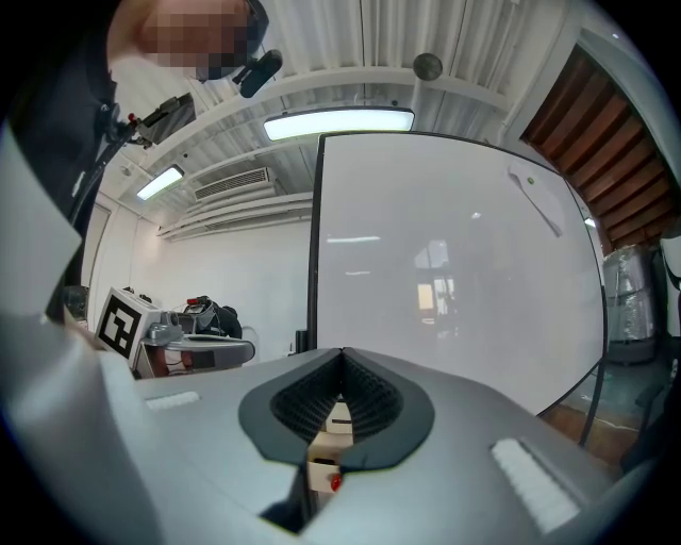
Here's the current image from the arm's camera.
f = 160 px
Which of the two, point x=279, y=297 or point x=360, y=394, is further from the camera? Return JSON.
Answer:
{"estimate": "point x=279, y=297"}
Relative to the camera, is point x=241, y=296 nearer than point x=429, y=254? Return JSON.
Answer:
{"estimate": false}
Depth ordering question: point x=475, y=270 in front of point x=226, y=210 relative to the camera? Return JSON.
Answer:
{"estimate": true}
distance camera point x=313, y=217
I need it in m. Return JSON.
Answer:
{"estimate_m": 0.348}
